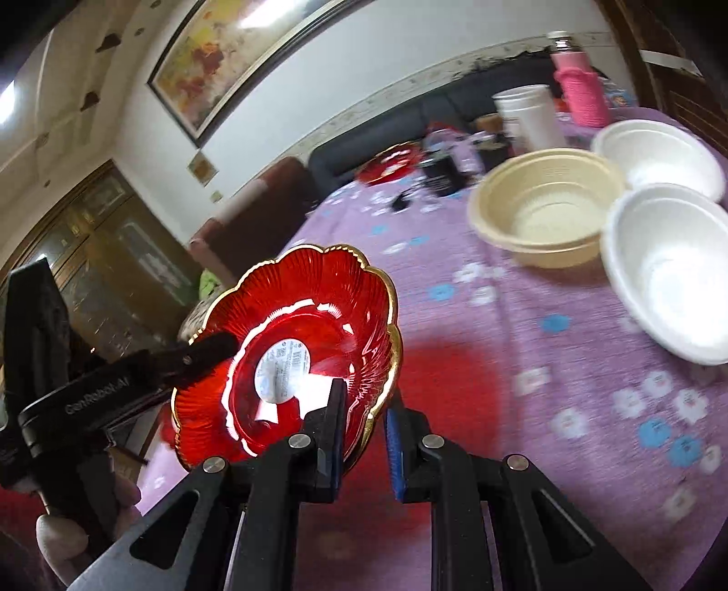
depth from camera for the purple flowered tablecloth at (x=523, y=355)
0.156 meters.

depth of point (x=522, y=186)
0.221 meters.

Now find how far the purple flowered tablecloth at (x=523, y=355) is from the beige bowl at (x=546, y=209).
0.155 meters.

Let me know the depth of the beige bowl at (x=546, y=209).
0.209 meters.

Which is the more faraway one, point (x=484, y=94) or the white tub at (x=528, y=118)?
Point (x=484, y=94).

Say the depth of point (x=127, y=316).
2.237 meters.

How much distance separates the camera from point (x=240, y=269)?
1.356 meters.

